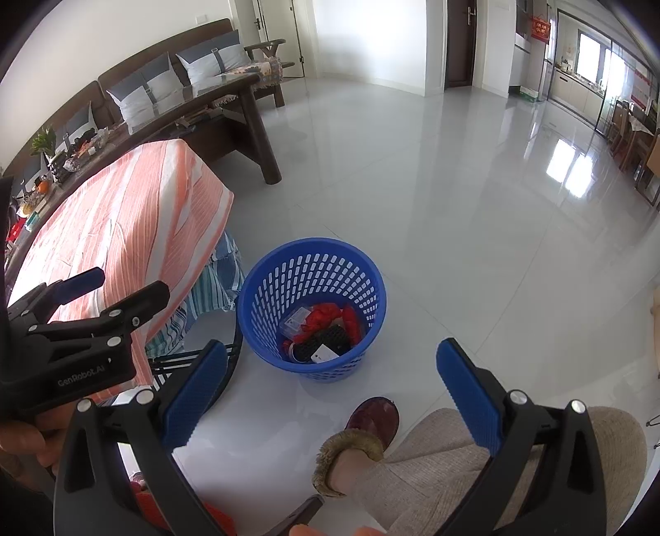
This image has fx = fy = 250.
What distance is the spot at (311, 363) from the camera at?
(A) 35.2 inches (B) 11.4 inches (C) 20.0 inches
C

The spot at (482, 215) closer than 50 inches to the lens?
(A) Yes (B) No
A

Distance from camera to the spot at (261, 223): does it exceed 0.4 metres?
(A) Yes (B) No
A

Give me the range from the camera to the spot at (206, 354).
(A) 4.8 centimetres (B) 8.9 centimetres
B

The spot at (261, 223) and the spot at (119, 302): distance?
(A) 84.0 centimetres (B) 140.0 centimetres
A

